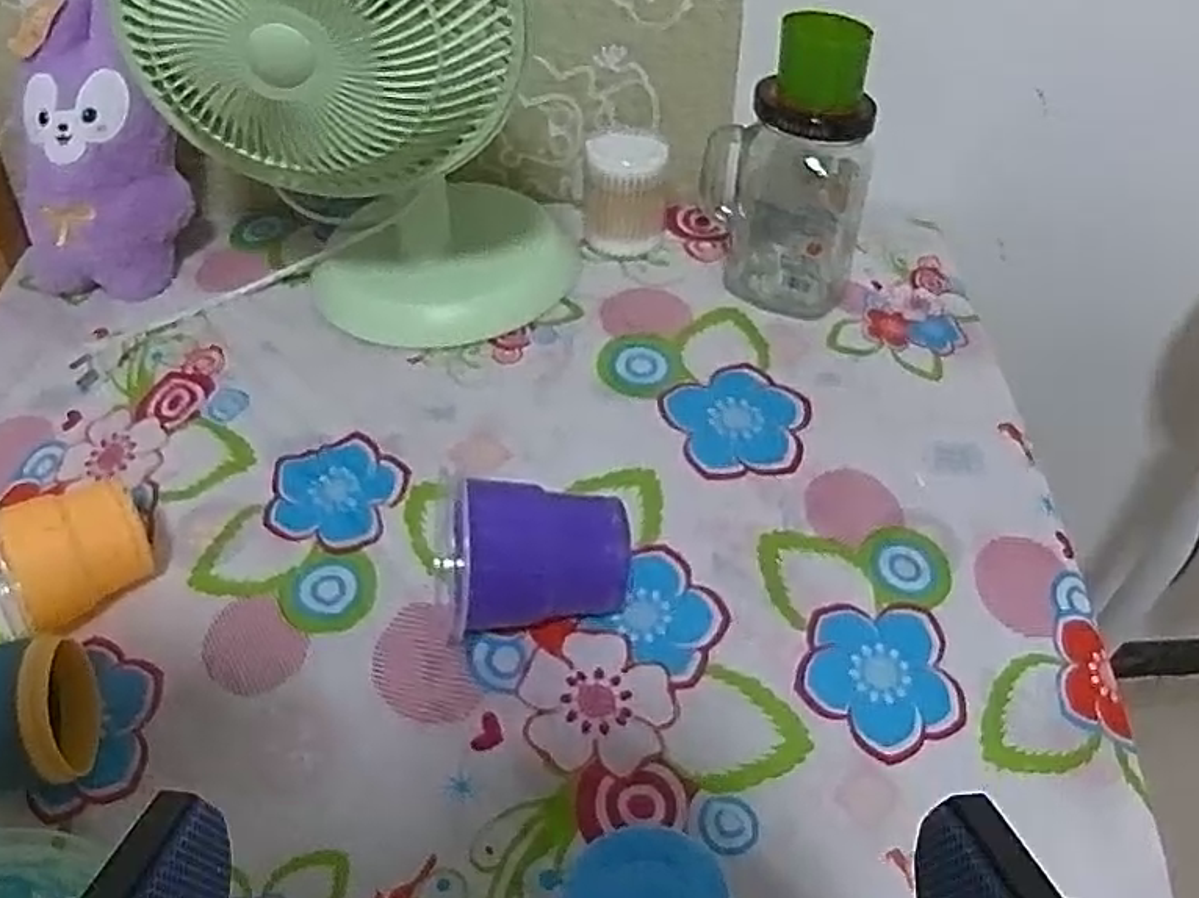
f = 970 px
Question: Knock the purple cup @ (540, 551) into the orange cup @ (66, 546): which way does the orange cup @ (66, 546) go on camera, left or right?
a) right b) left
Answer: b)

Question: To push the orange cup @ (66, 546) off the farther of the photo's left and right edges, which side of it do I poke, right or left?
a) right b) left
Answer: b)

